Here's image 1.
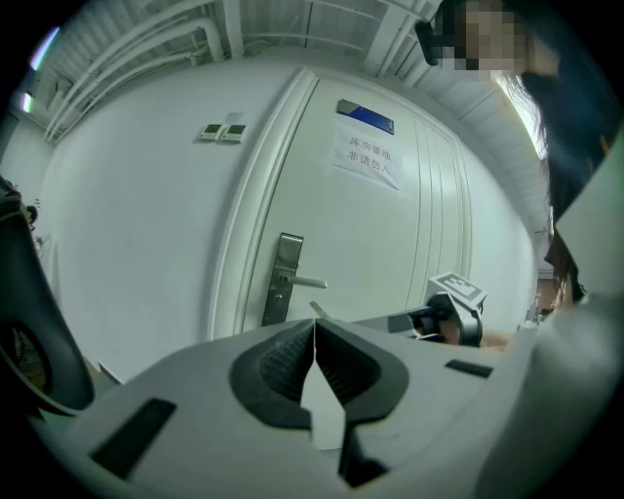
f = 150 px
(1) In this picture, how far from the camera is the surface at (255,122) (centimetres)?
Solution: 47.6
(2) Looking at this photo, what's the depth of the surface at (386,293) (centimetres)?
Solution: 50.1
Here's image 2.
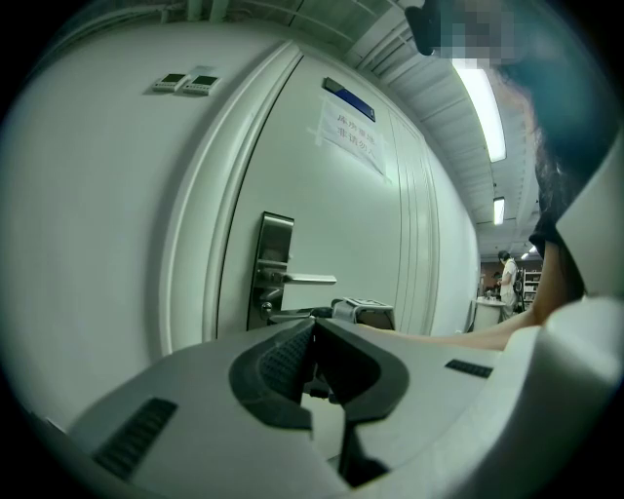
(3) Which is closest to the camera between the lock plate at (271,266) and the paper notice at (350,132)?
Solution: lock plate
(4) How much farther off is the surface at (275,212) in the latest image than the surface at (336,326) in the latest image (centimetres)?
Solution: 23.5
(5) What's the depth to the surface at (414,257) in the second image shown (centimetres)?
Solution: 61.8
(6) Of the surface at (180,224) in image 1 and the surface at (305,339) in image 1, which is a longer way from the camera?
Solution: surface at (180,224) in image 1
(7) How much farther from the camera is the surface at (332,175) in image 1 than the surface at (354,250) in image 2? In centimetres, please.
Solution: 7.1
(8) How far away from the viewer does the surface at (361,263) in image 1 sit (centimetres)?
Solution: 49.4
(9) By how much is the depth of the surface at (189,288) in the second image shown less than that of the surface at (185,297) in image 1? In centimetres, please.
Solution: 17.4
